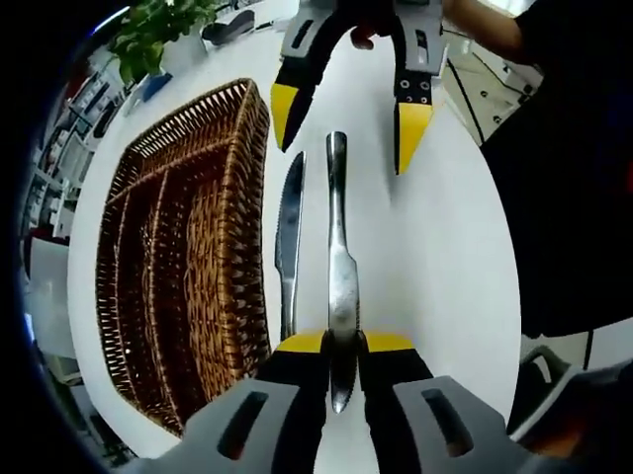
1. If you stretched a string from the surface at (x=191, y=226) straight to the surface at (x=291, y=324), how long would it be? Spell it out.
One hundred thirty-four millimetres.
2. Distance of the surface at (x=484, y=245) from camera < 360 millimetres?
Yes.
3. From this vantage point, how far off is the surface at (x=191, y=226)? Spell it out.
One hundred sixty-eight millimetres.
4. What's the straight distance from the surface at (x=492, y=253) over to the surface at (x=213, y=393)? Spell it out.
Two hundred eighty-two millimetres.
5. depth of the surface at (x=213, y=393)
Spell it out.
One hundred thirty-three millimetres.
